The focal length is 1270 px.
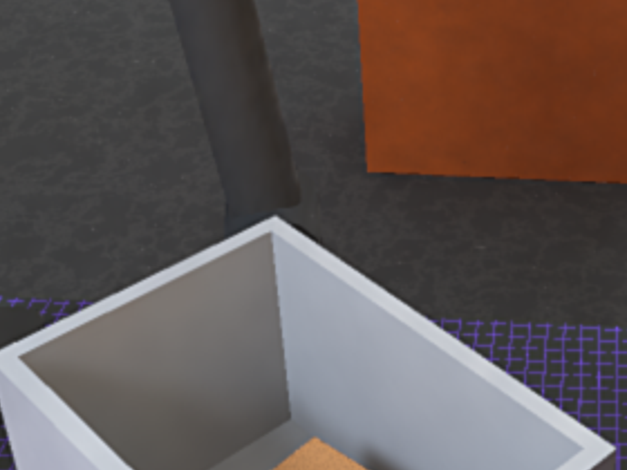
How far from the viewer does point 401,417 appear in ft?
2.677

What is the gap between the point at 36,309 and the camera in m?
1.086

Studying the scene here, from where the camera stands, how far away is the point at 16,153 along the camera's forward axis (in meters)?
2.727

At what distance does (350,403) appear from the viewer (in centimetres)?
86.6

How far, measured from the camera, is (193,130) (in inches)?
108.37

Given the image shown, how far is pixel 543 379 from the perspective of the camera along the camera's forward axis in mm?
963

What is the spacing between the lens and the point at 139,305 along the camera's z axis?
2.665ft

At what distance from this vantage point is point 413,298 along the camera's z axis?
7.326ft

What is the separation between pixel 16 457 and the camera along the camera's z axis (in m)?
0.815

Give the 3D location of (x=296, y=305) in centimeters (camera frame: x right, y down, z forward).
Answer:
(-1.0, 4.6, 86.9)
